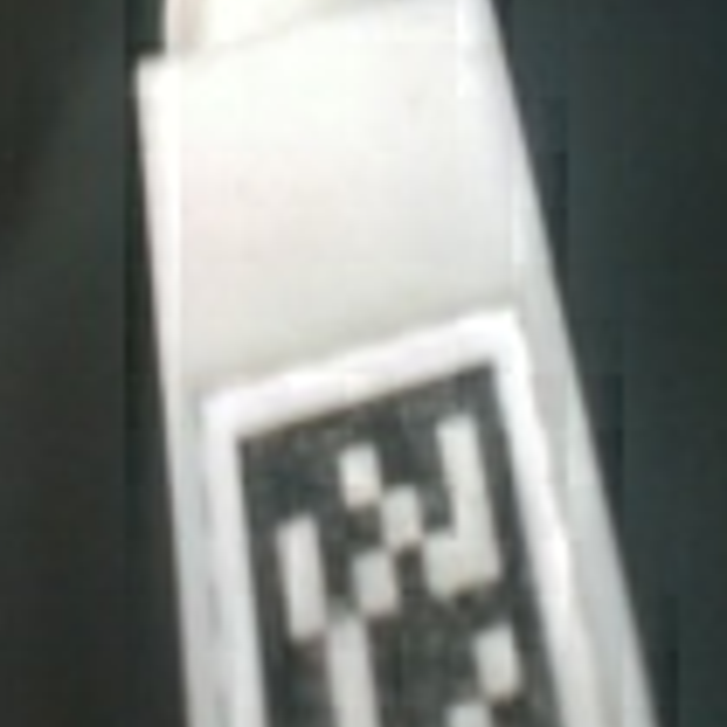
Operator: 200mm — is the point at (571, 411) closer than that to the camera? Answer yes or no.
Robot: Yes.
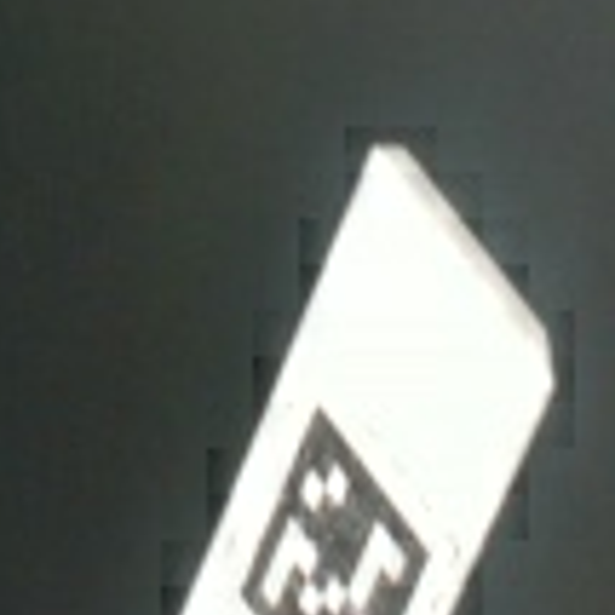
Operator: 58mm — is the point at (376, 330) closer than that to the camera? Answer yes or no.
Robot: No.
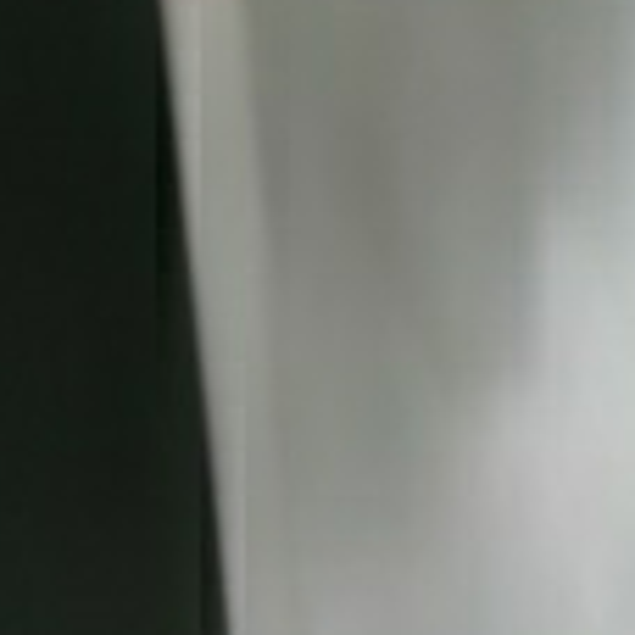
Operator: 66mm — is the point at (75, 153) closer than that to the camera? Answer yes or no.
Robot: No.
